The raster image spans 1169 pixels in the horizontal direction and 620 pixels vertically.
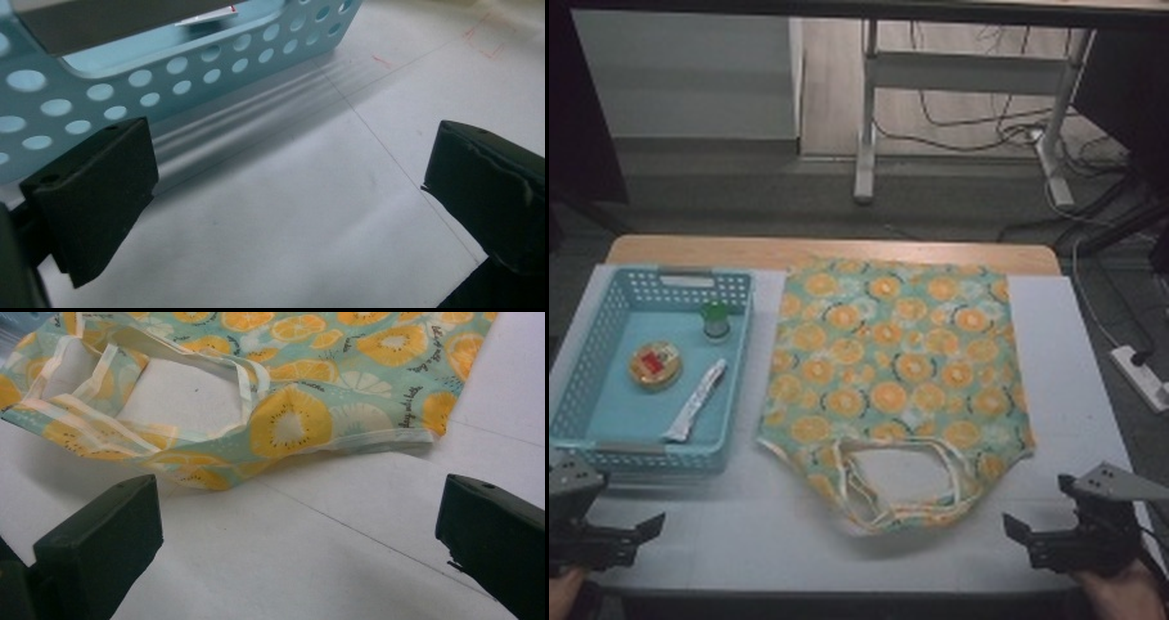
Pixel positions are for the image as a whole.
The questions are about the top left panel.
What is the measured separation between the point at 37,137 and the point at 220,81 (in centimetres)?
7.9

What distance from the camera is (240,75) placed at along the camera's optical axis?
146 millimetres

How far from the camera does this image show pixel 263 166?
0.142 m

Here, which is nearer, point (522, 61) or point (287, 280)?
point (287, 280)

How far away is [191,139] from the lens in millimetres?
143

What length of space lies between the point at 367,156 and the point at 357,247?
0.160 ft

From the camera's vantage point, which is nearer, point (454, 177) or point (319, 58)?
point (454, 177)

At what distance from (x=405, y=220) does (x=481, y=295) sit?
0.147ft

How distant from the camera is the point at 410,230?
0.138m

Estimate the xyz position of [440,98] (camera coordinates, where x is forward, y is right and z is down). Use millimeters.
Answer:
(175, 106, -35)

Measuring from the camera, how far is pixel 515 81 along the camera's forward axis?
0.189 metres

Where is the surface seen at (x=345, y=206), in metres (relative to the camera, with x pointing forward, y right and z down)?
(0.138, 0.036, 0.026)

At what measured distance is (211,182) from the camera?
135 mm

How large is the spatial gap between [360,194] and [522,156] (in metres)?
0.082

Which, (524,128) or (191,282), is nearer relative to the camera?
(191,282)

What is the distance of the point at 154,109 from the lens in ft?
0.437

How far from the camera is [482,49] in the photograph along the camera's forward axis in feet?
0.651
